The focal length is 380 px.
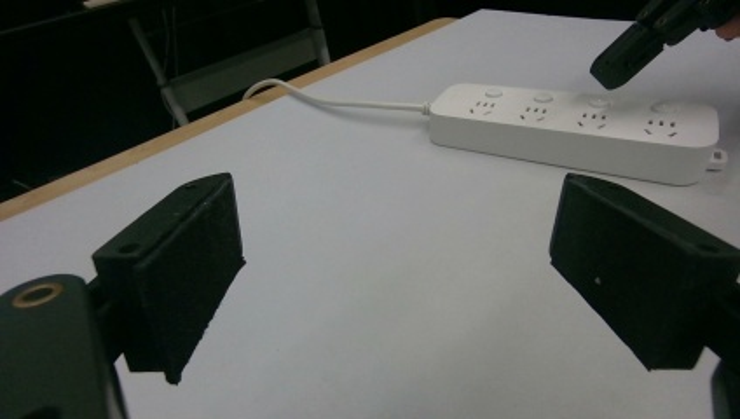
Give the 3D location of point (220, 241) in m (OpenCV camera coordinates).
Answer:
(-0.035, 0.008, 0.089)

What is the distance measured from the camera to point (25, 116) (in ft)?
4.86

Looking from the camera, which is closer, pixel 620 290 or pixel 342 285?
pixel 620 290

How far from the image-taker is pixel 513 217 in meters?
0.26

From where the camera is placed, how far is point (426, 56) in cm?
53.9

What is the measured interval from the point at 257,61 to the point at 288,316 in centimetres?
186.4

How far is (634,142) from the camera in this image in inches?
9.98

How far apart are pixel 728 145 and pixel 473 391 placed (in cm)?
27.9

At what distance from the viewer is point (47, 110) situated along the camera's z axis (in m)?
1.51

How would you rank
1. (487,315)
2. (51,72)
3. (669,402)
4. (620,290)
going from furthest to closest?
(51,72), (487,315), (669,402), (620,290)

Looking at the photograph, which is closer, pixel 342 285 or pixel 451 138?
pixel 342 285

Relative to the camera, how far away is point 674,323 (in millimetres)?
68

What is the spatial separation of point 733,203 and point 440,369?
0.714 feet

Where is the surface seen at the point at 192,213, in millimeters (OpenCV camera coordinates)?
(-37, 1, 80)

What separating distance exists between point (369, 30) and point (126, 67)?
123.6 centimetres

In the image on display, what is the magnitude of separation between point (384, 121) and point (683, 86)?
289 millimetres

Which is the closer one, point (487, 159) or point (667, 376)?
point (667, 376)

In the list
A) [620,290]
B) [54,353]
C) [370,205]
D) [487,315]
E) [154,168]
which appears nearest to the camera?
[54,353]

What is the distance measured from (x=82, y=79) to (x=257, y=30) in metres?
0.85

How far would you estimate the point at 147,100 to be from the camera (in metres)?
1.68

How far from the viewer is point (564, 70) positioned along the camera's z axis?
43.1cm

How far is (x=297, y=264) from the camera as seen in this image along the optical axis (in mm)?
256

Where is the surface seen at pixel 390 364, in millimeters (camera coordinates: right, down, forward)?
(11, 78, 190)
